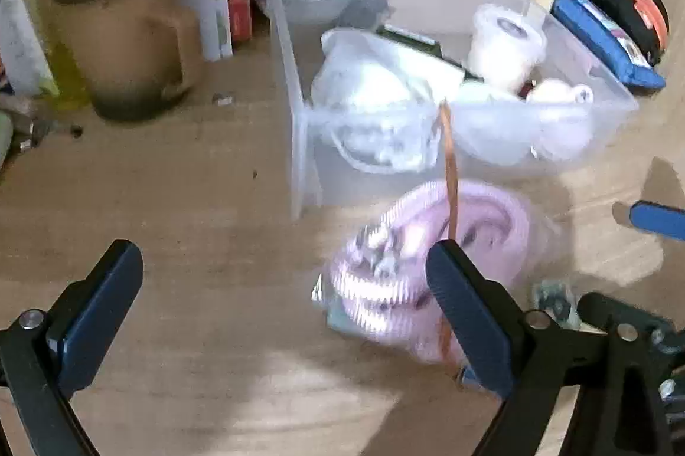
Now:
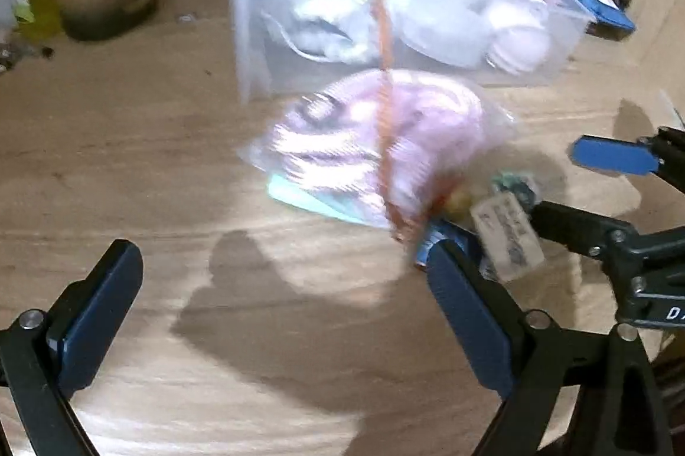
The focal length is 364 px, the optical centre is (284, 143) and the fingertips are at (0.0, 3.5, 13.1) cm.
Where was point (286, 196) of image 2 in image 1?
[344, 330]
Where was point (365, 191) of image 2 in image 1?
[423, 339]
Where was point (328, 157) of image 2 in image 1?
[389, 304]
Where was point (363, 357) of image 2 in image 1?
out of view
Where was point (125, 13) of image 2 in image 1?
[161, 99]
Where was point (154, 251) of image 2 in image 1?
[211, 374]
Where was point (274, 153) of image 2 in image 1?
[334, 292]
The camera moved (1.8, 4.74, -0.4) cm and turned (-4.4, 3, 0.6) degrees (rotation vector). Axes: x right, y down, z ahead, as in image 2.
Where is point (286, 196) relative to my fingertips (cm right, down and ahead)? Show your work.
Same point in image 1: (344, 330)
Lens distortion: too large to triangulate
Depth by eye: about 16.0 cm
Right of the camera = (x - centre x) * depth / focal length = (286 - 284) * 16.0 / 364 = 0.1 cm
Down from the camera = (y - centre y) * depth / focal length = (196 - 143) * 16.0 / 364 = 2.3 cm
From the fingertips = (right, down, depth) - fingertips = (0.1, 2.3, 16.0) - (0.0, 3.5, 13.1) = (0.1, -1.2, 2.9) cm
Between the fingers? no
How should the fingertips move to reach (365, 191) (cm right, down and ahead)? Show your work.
Same point in image 1: (423, 339)
Lens distortion: too large to triangulate
Depth by eye: about 12.8 cm
Right of the camera = (x - centre x) * depth / focal length = (365 - 284) * 12.8 / 364 = 2.8 cm
Down from the camera = (y - centre y) * depth / focal length = (191 - 143) * 12.8 / 364 = 1.7 cm
From the fingertips = (right, down, depth) - fingertips = (2.8, 1.7, 12.8) - (0.0, 3.5, 13.1) = (2.8, -1.8, -0.3) cm
Between the fingers? maybe
